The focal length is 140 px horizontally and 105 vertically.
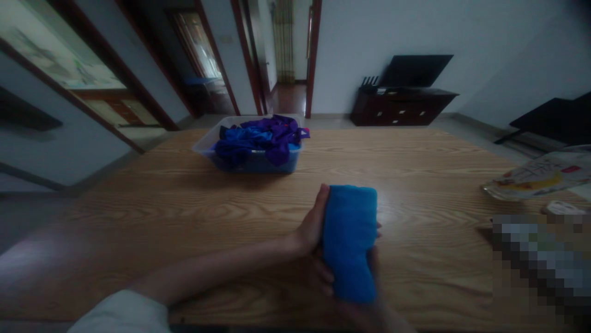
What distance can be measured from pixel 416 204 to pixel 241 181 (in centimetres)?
50.2

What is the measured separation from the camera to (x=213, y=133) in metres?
0.467

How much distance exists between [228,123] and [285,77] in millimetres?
5835

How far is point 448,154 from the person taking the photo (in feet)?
1.841

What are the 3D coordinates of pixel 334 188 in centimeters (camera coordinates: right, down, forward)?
(6.2, 4.5, 20.6)

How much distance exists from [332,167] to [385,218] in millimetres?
244

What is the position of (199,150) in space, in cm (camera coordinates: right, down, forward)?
(-25.1, -5.5, 38.4)

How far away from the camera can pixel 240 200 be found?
0.397 metres

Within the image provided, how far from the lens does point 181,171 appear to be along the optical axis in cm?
47.9

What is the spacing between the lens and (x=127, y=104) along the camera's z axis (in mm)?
2105

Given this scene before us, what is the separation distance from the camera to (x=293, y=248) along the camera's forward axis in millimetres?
198

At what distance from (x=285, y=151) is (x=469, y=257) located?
0.475 meters

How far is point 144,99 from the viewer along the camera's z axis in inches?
74.94

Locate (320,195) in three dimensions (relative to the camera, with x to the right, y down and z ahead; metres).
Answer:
(0.043, 0.060, 0.213)

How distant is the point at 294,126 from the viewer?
1.638 feet

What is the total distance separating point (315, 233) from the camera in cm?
19.6

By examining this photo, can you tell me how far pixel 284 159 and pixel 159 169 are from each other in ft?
1.493
